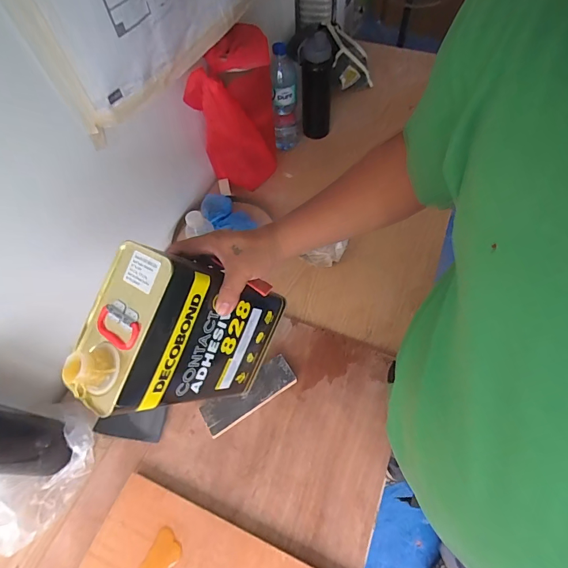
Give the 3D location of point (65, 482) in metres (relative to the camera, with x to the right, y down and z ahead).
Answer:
(-0.369, 0.335, 0.652)

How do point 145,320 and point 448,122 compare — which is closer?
point 448,122

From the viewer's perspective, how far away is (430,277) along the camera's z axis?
797 millimetres

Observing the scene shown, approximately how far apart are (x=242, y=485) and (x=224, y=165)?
0.683 meters

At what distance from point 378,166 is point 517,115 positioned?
233mm

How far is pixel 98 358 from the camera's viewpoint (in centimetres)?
37.7

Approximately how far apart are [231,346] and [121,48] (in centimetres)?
46.8

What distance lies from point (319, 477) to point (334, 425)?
0.088 m

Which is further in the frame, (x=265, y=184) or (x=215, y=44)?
(x=265, y=184)

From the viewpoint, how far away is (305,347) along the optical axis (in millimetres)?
735

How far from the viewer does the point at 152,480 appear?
63.0cm

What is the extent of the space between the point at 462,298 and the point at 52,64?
586 mm

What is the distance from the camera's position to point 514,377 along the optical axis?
0.693ft

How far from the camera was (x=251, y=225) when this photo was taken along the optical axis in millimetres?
878

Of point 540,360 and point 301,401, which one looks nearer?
point 540,360

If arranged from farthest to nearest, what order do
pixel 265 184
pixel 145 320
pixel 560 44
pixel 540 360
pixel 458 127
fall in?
pixel 265 184
pixel 145 320
pixel 458 127
pixel 540 360
pixel 560 44

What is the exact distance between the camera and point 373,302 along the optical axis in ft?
2.575

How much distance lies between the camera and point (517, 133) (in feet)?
0.619

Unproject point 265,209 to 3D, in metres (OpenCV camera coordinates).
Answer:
(-0.047, -0.192, 0.926)

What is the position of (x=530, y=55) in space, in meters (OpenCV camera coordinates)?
(0.130, -0.121, 0.180)

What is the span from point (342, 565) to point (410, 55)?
53.90 inches

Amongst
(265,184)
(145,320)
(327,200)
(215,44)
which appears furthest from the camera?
(265,184)

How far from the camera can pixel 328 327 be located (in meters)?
0.760
